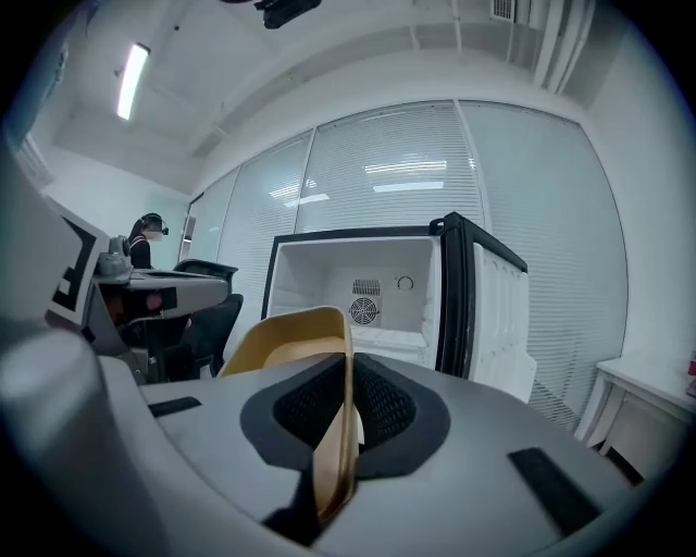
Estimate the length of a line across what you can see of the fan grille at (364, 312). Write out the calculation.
Actual span ≈ 8.4 cm
Endpoints: (356, 299), (370, 322)
Apparent span = √((370 − 356)² + (322 − 299)²) = 27 px
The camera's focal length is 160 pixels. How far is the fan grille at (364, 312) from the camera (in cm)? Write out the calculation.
Distance = focal length × actual span ÷ apparent span = 160 × 8.4 ÷ 27 = 49.8 cm
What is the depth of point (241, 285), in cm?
121.4
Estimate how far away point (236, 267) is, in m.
1.28
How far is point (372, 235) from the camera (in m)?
0.32
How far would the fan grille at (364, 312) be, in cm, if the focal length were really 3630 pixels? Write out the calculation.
Distance = focal length × actual span ÷ apparent span = 3630 × 8.4 ÷ 27 = 1129.3 cm
